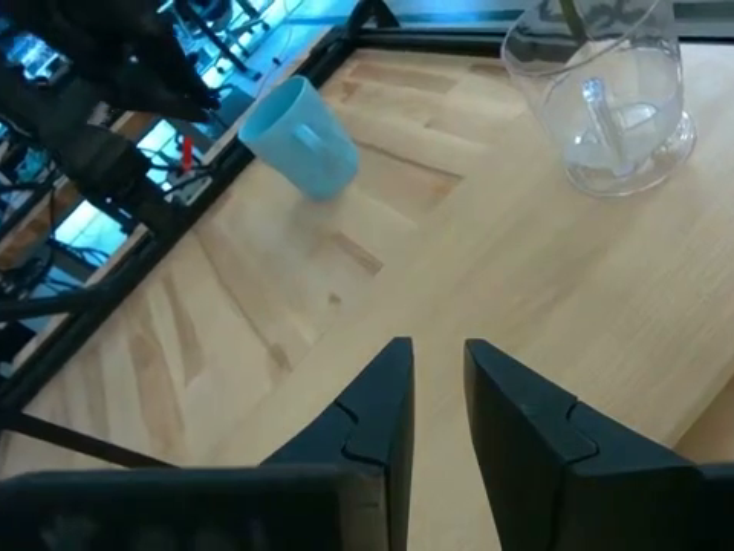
Is the distance from the camera to the surface at (571, 159) greater than the distance to the surface at (421, 195)? Reply YES or NO.
NO
In this picture, how far from the camera is the surface at (412, 136) in cm?
49.5 cm
please estimate depth for the surface at (457, 43)
[cm]
52.9 cm
How much is the distance from the surface at (571, 159) to the surface at (31, 443) in cm?
68.8 cm
The surface at (288, 391) closer than 20 cm to the lens? Reply YES or NO.
NO
